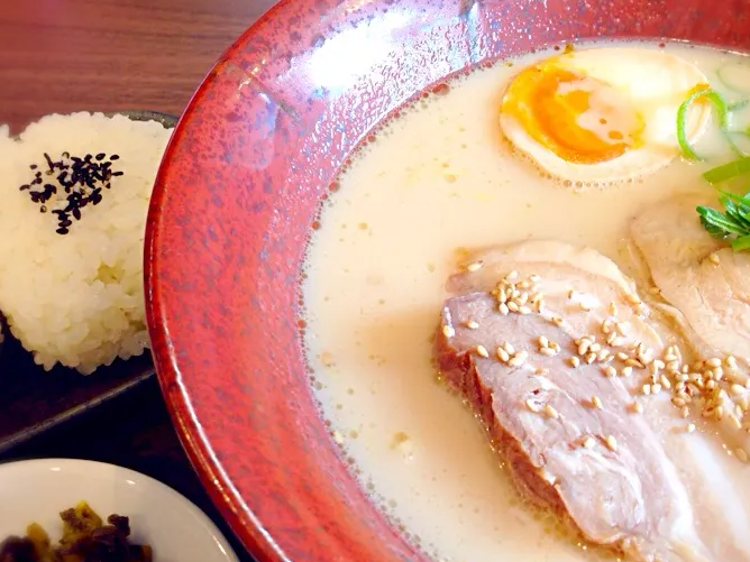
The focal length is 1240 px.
more remote of the halved soft-boiled egg and the sliced pork chashu @ <592, 411>: halved soft-boiled egg
the halved soft-boiled egg span across (centimetres): 3
the halved soft-boiled egg length (centimetres): 5
